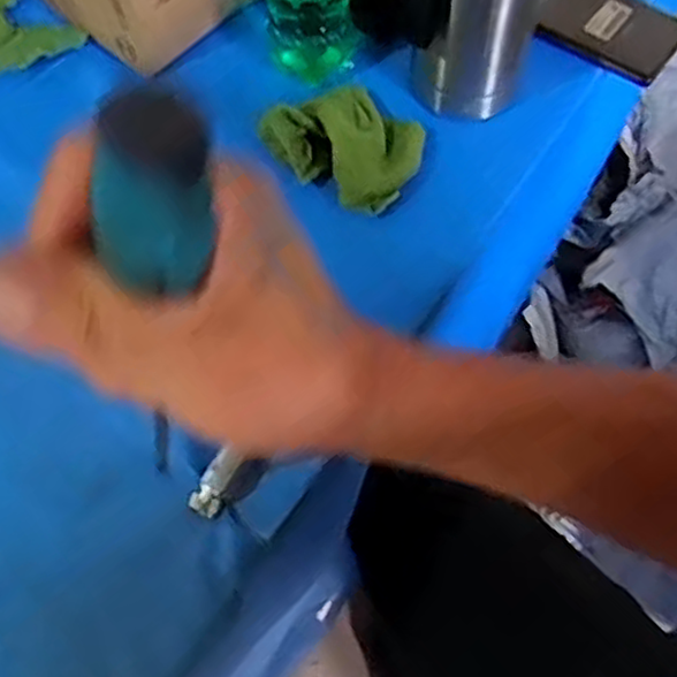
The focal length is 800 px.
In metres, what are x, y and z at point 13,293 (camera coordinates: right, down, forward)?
(-0.080, -0.011, 0.195)

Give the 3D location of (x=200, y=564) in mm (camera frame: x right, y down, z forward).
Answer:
(-71, 117, 414)

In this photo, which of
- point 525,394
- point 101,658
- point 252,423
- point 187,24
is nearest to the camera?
point 252,423

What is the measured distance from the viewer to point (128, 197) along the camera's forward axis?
0.179 meters

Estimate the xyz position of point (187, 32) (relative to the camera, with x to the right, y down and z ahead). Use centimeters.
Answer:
(-10.9, -21.9, 56.9)

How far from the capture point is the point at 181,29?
1.843 ft

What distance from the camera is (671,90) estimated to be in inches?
35.20

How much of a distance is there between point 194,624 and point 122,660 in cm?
3.8

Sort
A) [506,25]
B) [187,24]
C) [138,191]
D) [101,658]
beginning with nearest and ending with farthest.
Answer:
1. [138,191]
2. [101,658]
3. [506,25]
4. [187,24]

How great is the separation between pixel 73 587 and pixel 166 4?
0.378 m

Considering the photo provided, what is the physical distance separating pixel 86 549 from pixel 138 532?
0.029 metres

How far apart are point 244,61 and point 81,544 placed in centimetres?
35.4

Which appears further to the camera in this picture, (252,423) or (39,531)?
(39,531)

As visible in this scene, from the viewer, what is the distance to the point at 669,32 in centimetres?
58.0

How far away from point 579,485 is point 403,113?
0.343m

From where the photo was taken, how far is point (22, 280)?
7.72 inches

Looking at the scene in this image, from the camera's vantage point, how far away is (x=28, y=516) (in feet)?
1.395

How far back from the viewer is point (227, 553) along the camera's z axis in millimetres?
417

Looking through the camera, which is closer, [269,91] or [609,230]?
[269,91]

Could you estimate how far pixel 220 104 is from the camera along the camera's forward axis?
1.847ft

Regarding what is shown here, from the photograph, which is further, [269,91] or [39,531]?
[269,91]

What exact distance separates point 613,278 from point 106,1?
2.336 feet

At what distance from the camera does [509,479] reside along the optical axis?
0.278m
